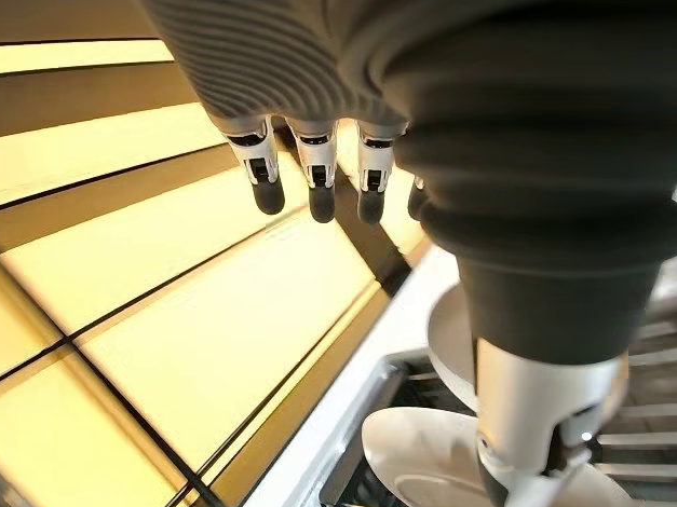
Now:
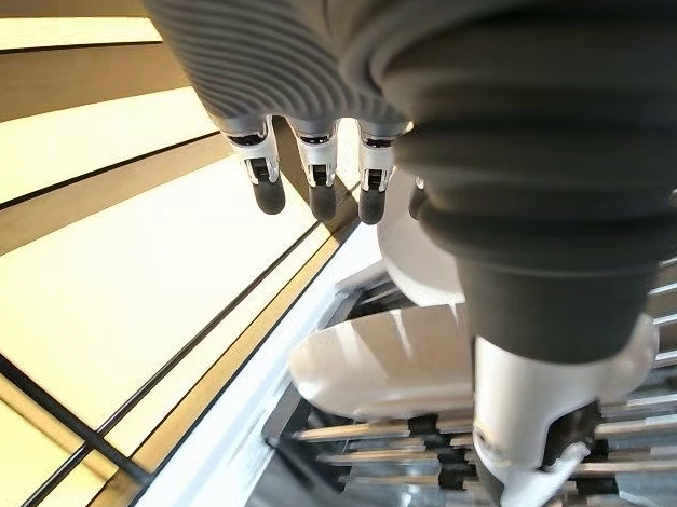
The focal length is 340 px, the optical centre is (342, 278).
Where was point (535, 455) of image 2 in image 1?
on the gripper
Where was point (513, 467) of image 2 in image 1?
on the gripper
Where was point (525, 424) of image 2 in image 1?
on the gripper
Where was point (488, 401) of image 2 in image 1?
on the gripper
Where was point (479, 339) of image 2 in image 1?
on the gripper
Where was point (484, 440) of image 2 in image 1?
on the gripper
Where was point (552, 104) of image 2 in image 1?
on the gripper
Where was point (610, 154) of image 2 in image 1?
on the gripper
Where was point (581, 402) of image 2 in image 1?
on the gripper
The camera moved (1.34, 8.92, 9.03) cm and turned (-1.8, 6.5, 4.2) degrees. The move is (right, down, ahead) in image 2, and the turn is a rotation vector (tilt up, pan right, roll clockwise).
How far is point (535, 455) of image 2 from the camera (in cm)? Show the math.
Match in image 1: it moves with the camera, so can't triangulate
Depth ≈ 9.2 cm
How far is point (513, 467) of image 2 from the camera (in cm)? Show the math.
Match in image 1: it moves with the camera, so can't triangulate
Depth ≈ 9.7 cm
